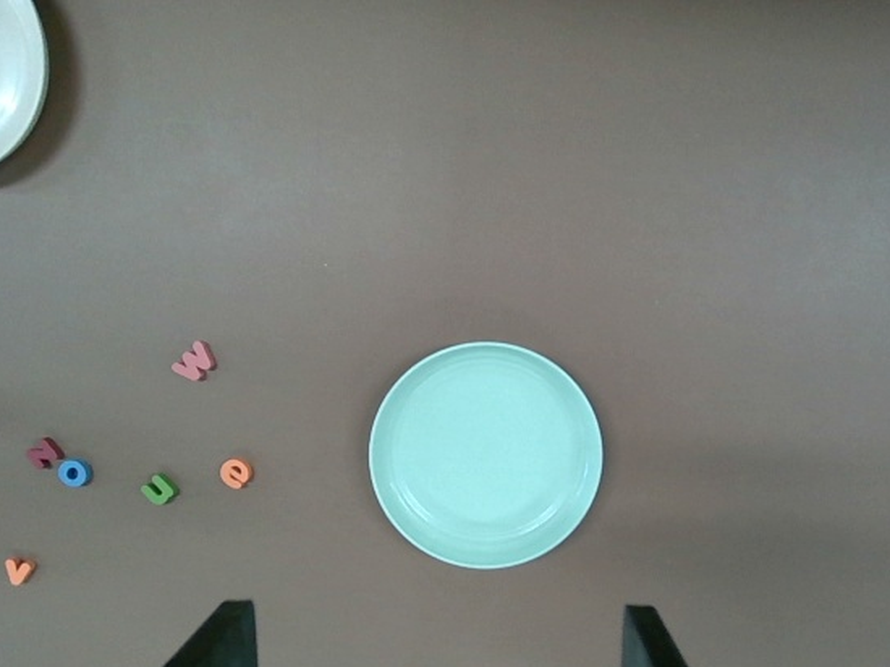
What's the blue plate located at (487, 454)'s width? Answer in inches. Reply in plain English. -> The physical width of the blue plate located at (487, 454) comes out to 7.8 inches.
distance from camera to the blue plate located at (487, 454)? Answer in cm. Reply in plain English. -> Looking through the camera, the blue plate located at (487, 454) is about 55.2 centimetres away.
